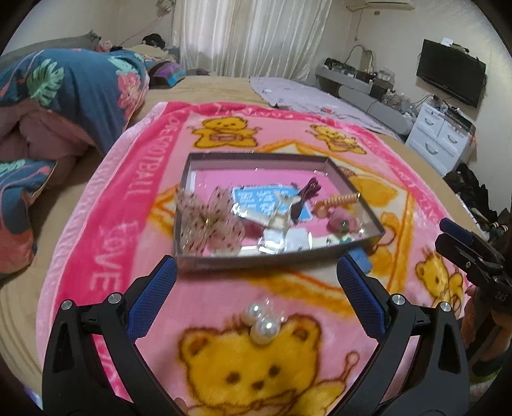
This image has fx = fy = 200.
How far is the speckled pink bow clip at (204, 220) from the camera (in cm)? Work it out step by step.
True size ≈ 7.5 cm
Opposite edges: (181, 222), (238, 218)
Apparent size = sqrt((238 - 181)^2 + (222 - 218)^2) = 57 px
Distance from the camera = focal length * true size / apparent size = 200 * 7.5 / 57 = 26.3 cm
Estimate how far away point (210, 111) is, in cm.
60.8
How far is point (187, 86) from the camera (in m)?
1.00
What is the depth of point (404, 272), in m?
0.25
